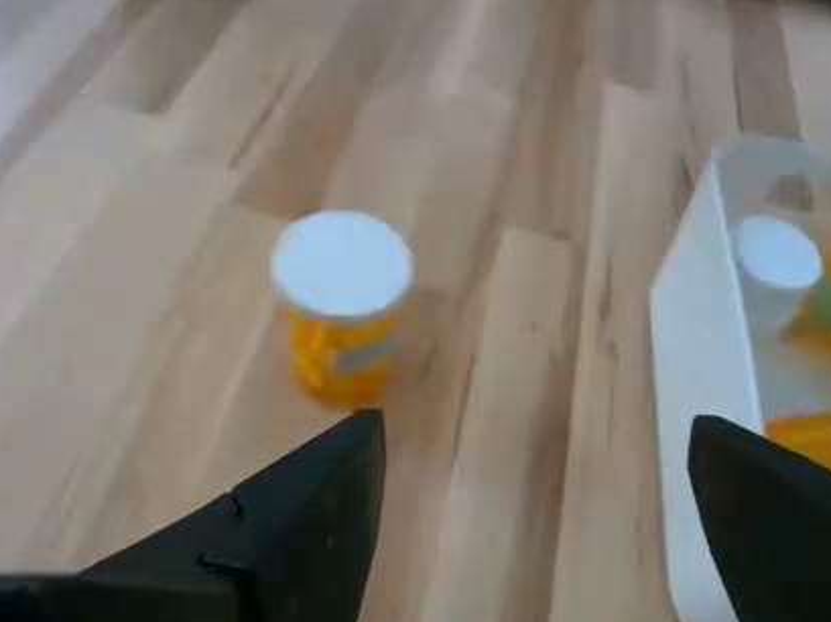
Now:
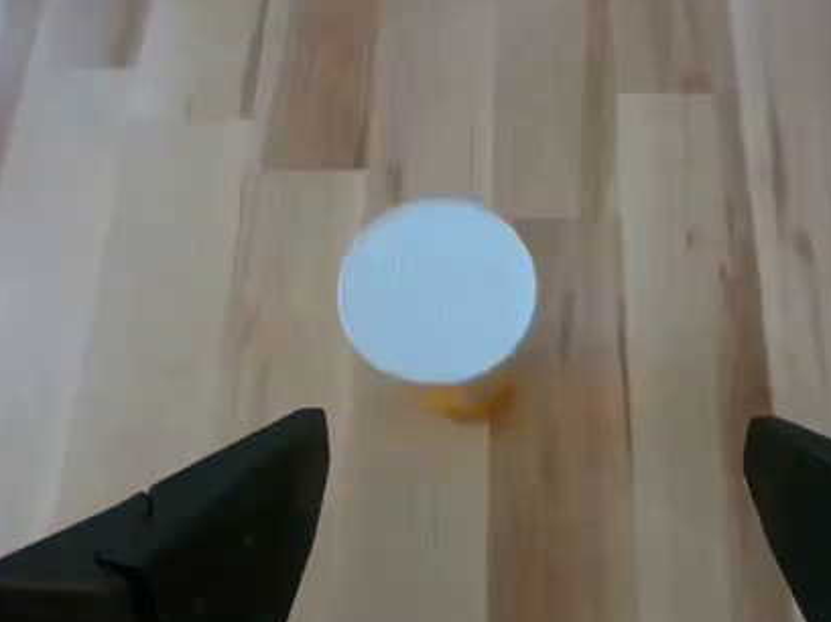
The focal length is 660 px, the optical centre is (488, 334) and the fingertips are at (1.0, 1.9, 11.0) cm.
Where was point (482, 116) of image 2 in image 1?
[405, 214]
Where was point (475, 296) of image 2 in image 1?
[370, 274]
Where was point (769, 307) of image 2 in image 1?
[579, 384]
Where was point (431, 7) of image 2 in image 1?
[391, 138]
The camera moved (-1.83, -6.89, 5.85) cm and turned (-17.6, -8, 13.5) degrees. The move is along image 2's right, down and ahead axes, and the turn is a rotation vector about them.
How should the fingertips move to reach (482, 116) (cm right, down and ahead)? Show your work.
Match in image 1: (405, 214)
Lens distortion: small
Corrected for the turn = (405, 214) rotated by (17.6, 8, -13.5) degrees = (440, 4)
Shift in y = 4 - 116 = -112 px
Pixels from centre = 4 - 334 = -330 px
Depth = (focal length * move down - pixels from centre * move ahead) / shift = (660 * (-6.89) - (-330) * 5.85) / (-112) = (-4547.4 - (-1930.5)) / (-112) = -2616.9 / (-112) = 23.4 cm
Right of the camera = (x - centre x) * depth / focal length = (482 - 488) * 23.4 / 660 = -0.2 cm
Down from the camera = (y - centre y) * depth / focal length = (116 - 334) * 23.4 / 660 = -7.7 cm
Offset = (right, down, depth) - fingertips = (-0.2, -7.7, 23.4) - (1.0, 1.9, 11.0) = (-1.2, -9.6, 12.4) cm
Between the fingers? no
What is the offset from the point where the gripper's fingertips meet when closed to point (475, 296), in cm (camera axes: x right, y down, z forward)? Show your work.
Match in image 1: (370, 274)
Lens distortion: small
Corrected for the turn = (370, 274) rotated by (17.6, 8, -13.5) degrees = (422, 82)
Shift in y = 82 - 296 = -214 px
Pixels from centre = 82 - 334 = -252 px
Depth = (focal length * move down - pixels from centre * move ahead) / shift = (660 * (-6.89) - (-252) * 5.85) / (-214) = (-4547.4 - (-1474.2)) / (-214) = -3073.2 / (-214) = 14.4 cm
Right of the camera = (x - centre x) * depth / focal length = (475 - 488) * 14.4 / 660 = -0.3 cm
Down from the camera = (y - centre y) * depth / focal length = (296 - 334) * 14.4 / 660 = -0.8 cm
Offset = (right, down, depth) - fingertips = (-0.3, -0.8, 14.4) - (1.0, 1.9, 11.0) = (-1.3, -2.7, 3.4) cm
Between the fingers? no
